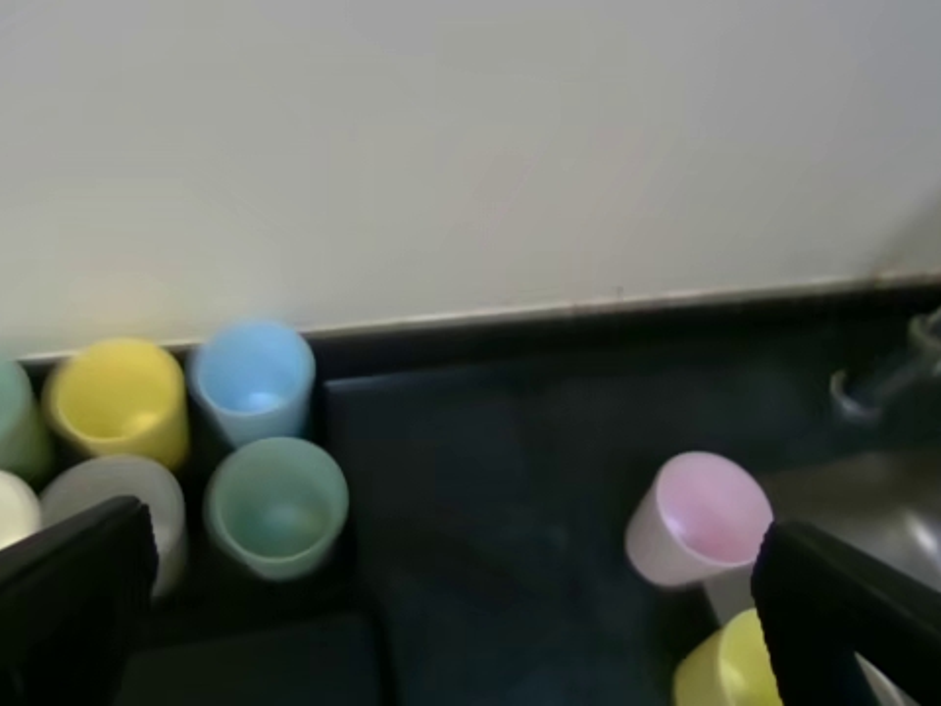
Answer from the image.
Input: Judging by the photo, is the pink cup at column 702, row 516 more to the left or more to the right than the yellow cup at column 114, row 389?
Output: right
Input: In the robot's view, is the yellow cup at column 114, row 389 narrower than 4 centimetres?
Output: no
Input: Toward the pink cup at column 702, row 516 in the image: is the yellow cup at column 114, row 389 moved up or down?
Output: down
